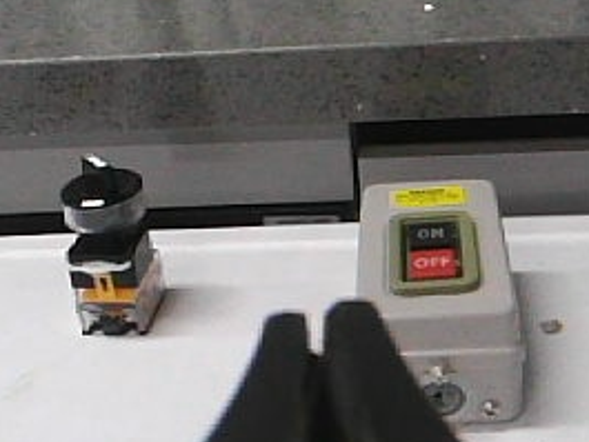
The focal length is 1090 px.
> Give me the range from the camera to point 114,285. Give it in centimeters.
46.8
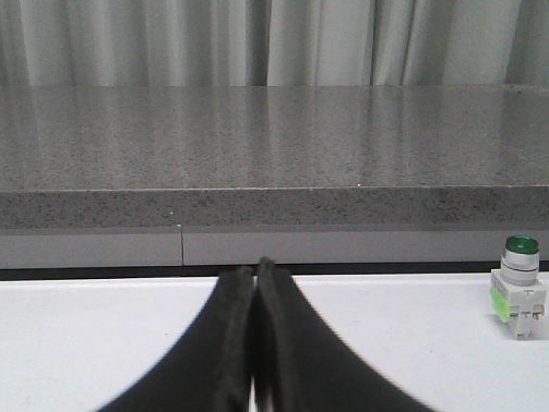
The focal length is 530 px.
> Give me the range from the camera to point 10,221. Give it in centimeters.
51.0
